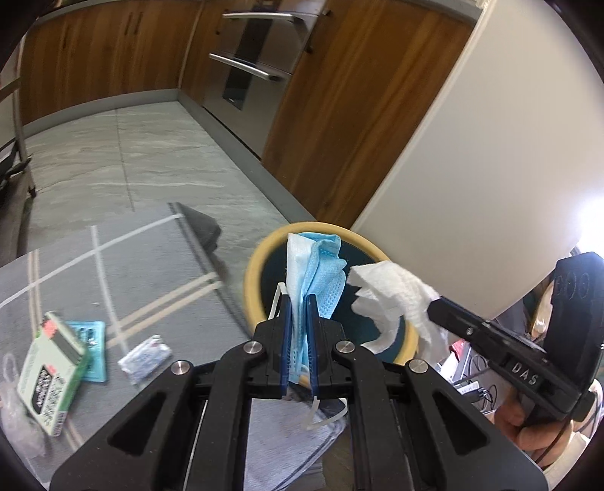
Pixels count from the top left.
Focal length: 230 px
Tell me which of the spot at x=385, y=105 and the spot at x=446, y=312 is more distant from the lens. Tell me briefly.
Answer: That would be the spot at x=385, y=105.
Does the photo show a blue face mask?
Answer: Yes.
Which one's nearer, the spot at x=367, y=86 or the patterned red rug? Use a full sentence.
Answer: No patterned red rug in view, so I can't say.
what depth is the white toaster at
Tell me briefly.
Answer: I don't see any white toaster in this image.
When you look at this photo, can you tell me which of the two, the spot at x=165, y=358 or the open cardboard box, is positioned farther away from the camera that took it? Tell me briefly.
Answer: I can't spot any open cardboard box.
